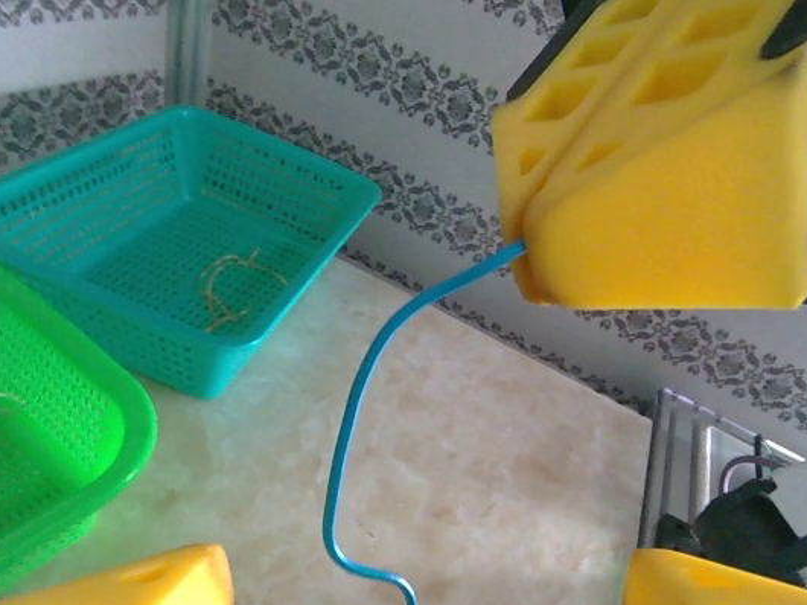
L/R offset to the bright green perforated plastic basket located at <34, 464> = Left by 279 mm
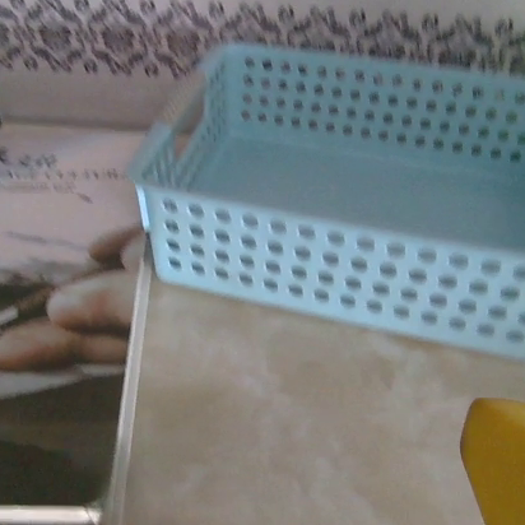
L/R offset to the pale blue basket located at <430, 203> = Right by 166 mm
